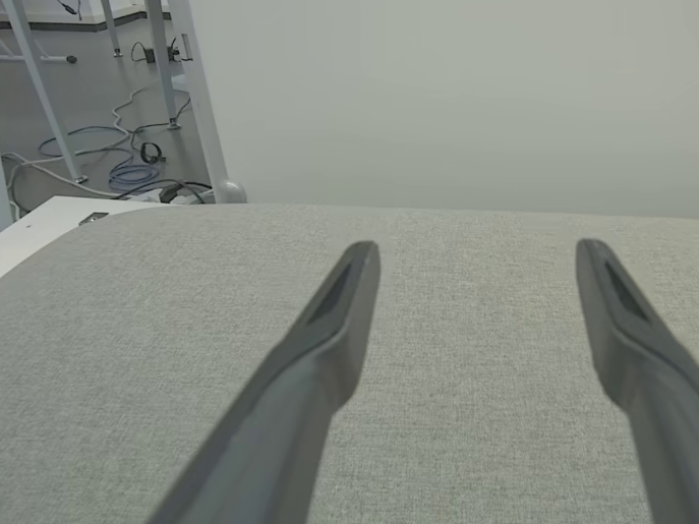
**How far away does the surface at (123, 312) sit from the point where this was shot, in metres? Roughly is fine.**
0.38

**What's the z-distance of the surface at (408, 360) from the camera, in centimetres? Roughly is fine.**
30

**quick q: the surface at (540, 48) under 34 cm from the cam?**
No.

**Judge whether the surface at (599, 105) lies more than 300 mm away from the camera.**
Yes.

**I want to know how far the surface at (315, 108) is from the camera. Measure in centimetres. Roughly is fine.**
68

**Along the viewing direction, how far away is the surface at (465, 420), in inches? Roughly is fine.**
10

